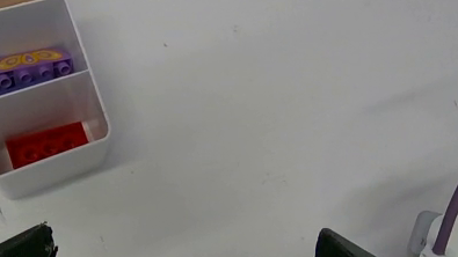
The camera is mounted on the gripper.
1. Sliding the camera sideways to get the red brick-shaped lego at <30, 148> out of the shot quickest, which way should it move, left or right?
Right.
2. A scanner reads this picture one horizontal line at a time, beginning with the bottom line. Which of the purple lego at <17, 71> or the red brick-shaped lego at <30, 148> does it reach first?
The red brick-shaped lego.
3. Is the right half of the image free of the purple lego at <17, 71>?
Yes.
